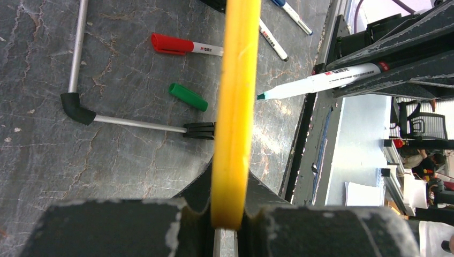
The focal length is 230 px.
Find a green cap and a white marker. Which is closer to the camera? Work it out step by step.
Green cap: pixel (179, 90), depth ≈ 21.7 cm
White marker: pixel (326, 80), depth ≈ 13.5 cm
Comparison: 13.5 < 21.7
Closer: white marker
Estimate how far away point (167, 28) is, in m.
0.22
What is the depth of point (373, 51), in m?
0.13
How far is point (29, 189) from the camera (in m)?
0.14
